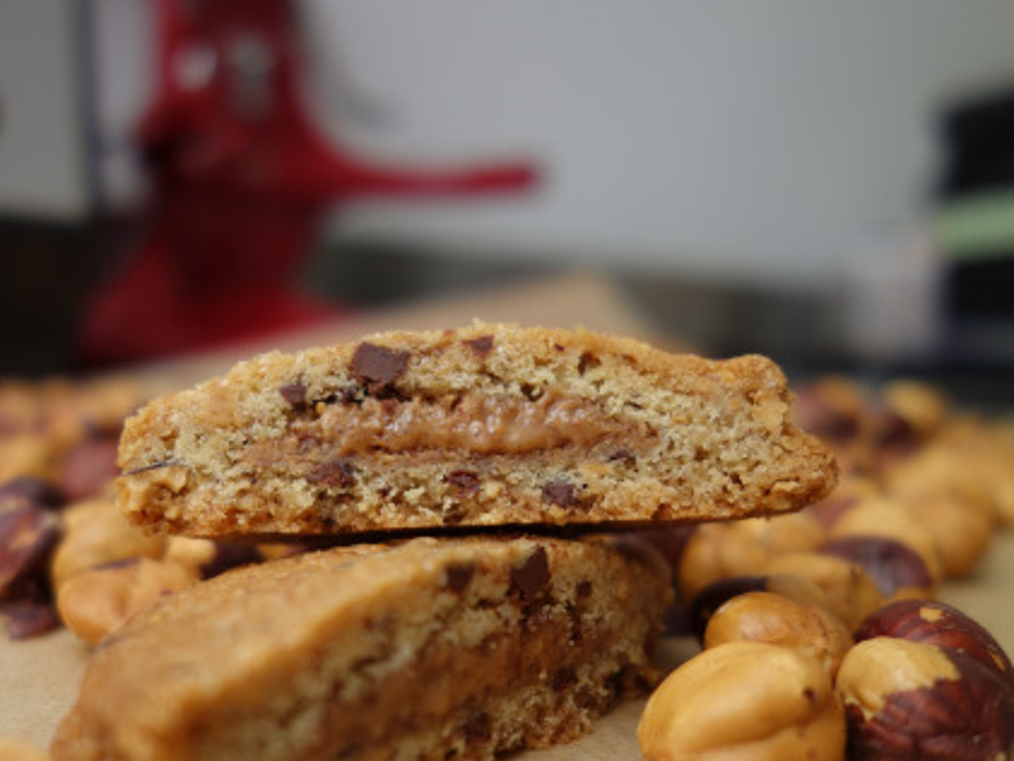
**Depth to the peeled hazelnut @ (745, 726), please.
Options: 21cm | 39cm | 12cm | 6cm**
12cm

